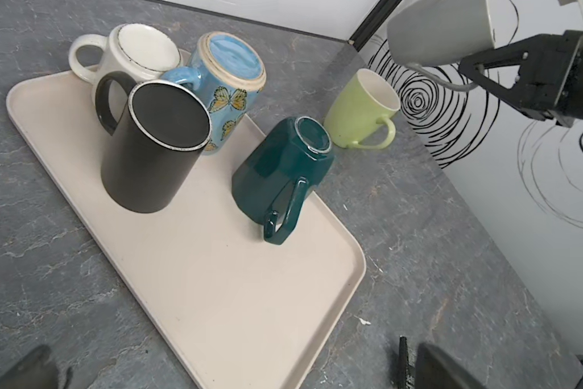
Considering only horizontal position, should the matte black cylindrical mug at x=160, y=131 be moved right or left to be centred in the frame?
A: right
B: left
A
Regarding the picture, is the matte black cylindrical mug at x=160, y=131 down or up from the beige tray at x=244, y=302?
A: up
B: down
A
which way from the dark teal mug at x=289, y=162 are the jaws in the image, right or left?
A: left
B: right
A
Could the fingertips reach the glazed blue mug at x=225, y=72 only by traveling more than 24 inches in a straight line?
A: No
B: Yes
A
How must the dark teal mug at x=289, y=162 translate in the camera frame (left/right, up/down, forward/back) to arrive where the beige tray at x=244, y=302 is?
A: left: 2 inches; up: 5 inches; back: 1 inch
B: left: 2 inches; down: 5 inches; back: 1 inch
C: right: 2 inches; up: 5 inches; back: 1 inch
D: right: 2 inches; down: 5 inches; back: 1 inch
B
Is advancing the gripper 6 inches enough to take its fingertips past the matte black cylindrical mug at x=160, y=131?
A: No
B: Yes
A
